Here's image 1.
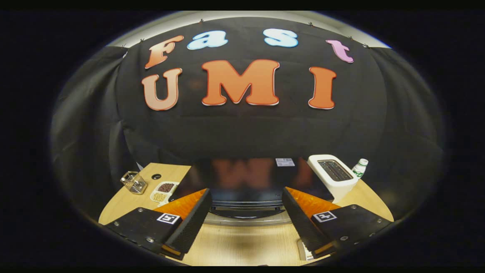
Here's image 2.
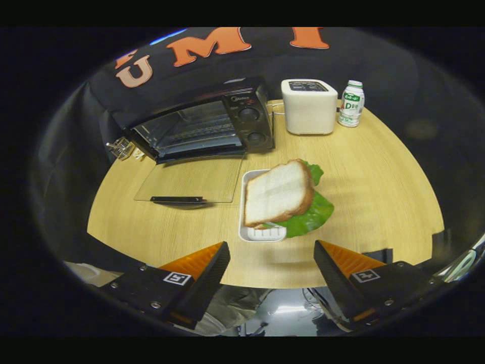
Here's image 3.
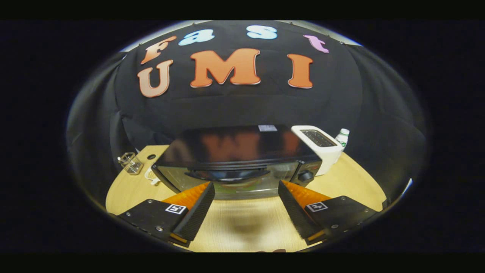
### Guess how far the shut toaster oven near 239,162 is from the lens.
Approximately 23 cm.

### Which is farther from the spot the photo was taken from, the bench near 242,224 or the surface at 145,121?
The surface at 145,121.

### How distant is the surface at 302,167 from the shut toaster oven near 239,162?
Approximately 13 cm.

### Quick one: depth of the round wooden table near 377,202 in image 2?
Approximately 24 cm.

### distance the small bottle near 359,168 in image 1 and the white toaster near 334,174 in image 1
Approximately 13 cm.

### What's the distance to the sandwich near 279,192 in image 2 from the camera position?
Approximately 22 cm.

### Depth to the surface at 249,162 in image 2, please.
Approximately 39 cm.

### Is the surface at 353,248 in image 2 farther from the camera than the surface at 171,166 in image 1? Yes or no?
No.

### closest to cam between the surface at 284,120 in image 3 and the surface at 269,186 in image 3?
The surface at 269,186 in image 3.

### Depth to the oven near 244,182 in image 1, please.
Approximately 31 cm.

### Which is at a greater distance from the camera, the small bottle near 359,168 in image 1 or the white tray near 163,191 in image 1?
The white tray.

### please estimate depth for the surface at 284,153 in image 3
Approximately 26 cm.

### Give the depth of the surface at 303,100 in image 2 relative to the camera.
Approximately 31 cm.

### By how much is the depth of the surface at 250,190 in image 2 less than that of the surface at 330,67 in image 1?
22 cm.

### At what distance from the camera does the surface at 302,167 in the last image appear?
Approximately 23 cm.

